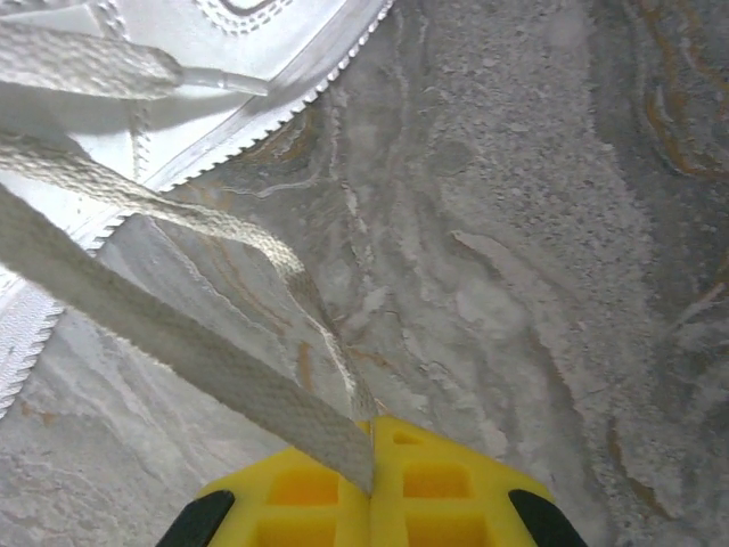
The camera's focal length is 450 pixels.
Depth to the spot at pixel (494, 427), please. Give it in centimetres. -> about 14.5 cm
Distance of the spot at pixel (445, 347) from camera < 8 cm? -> no
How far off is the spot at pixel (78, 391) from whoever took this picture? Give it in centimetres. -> about 14.4 cm
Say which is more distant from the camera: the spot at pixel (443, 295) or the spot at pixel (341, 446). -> the spot at pixel (443, 295)
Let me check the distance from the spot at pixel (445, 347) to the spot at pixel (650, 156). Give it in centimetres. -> about 9.1 cm
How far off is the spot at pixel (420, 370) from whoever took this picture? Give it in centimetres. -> about 14.5 cm
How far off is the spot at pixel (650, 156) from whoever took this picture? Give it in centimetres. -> about 14.3 cm
